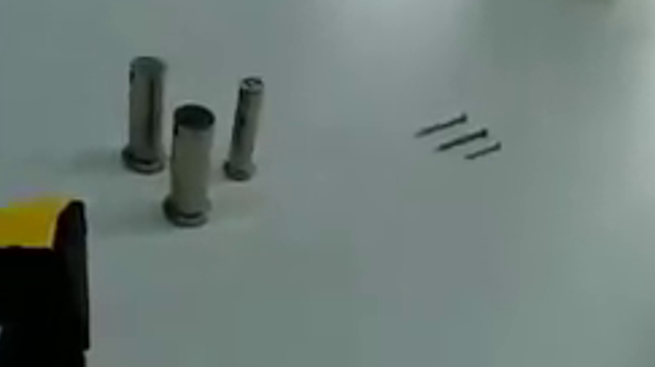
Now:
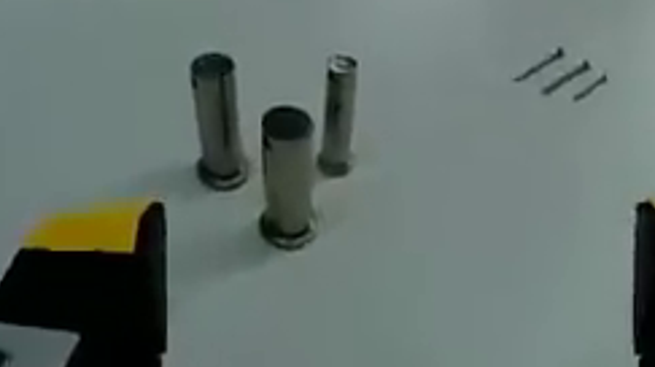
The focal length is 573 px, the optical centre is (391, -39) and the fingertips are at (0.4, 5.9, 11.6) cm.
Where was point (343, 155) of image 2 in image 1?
[245, 164]
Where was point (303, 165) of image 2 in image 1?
[204, 156]
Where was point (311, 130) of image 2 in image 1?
[214, 129]
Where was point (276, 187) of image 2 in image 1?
[179, 172]
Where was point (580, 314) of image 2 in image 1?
[441, 339]
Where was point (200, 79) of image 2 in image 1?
[135, 79]
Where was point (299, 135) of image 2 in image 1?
[203, 128]
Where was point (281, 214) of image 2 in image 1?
[181, 197]
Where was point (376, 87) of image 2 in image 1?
[283, 114]
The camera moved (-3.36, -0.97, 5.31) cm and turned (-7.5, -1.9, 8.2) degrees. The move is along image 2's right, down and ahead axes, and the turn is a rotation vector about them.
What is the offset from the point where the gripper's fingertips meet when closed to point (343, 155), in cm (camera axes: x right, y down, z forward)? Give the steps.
Match in image 1: (245, 164)
Lens distortion: too large to triangulate
Depth by eye ≈ 26.3 cm
Right of the camera ≈ -2.3 cm
Down from the camera ≈ 9.3 cm
From the fingertips = (right, down, depth) - fingertips = (-2.3, 9.3, 26.3) - (0.4, 5.9, 11.6) = (-2.7, 3.4, 14.7) cm
Between the fingers? no
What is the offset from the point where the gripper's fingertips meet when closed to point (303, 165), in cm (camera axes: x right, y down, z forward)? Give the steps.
Match in image 1: (204, 156)
Lens distortion: too large to triangulate
Depth by eye ≈ 20.5 cm
Right of the camera ≈ -3.3 cm
Down from the camera ≈ 7.7 cm
From the fingertips = (right, down, depth) - fingertips = (-3.3, 7.7, 20.5) - (0.4, 5.9, 11.6) = (-3.7, 1.8, 8.9) cm
Between the fingers? no
